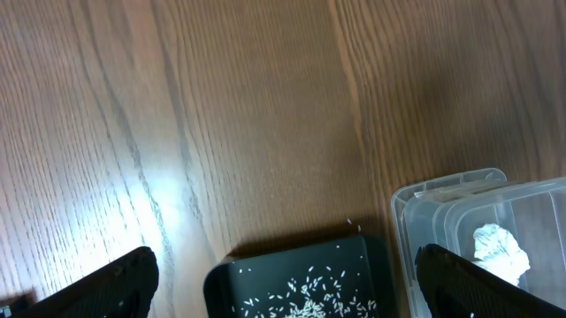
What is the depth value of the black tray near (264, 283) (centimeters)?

32.0 cm

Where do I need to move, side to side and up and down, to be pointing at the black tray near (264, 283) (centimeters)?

2.2 cm left, 19.3 cm down

